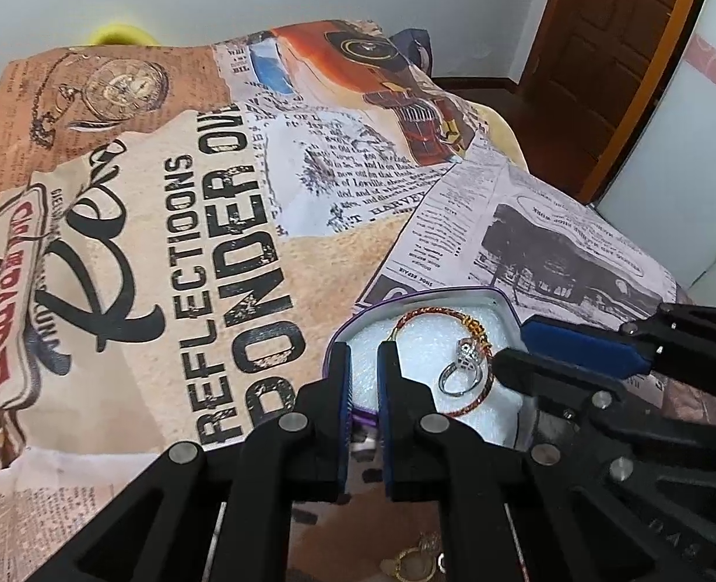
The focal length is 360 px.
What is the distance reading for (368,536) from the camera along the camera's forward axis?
133 mm

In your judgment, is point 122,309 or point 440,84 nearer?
point 122,309

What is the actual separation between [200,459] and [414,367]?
0.379 feet

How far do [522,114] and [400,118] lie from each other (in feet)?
5.861

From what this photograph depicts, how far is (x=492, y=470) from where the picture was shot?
6.4 centimetres

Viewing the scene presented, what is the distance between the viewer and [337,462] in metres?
0.073

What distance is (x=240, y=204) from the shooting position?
236 mm

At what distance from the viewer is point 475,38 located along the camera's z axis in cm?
146.4

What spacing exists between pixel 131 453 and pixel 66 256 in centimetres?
14.1

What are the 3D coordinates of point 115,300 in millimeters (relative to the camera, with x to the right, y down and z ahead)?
(-149, 8, 183)

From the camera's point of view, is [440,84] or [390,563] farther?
[440,84]

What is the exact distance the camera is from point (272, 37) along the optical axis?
1.815 feet

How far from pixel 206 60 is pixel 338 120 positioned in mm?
394

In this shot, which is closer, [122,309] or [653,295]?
[122,309]

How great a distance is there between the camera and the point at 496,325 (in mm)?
177

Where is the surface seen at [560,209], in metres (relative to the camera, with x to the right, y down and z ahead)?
(0.179, -0.069, 0.274)

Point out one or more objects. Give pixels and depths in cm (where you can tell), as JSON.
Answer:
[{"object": "wooden door", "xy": [617, 4], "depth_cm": 92.8}, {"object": "stone", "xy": [462, 363], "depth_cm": 16.7}, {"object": "red braided bracelet", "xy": [424, 316]}]

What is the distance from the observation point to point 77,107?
303mm
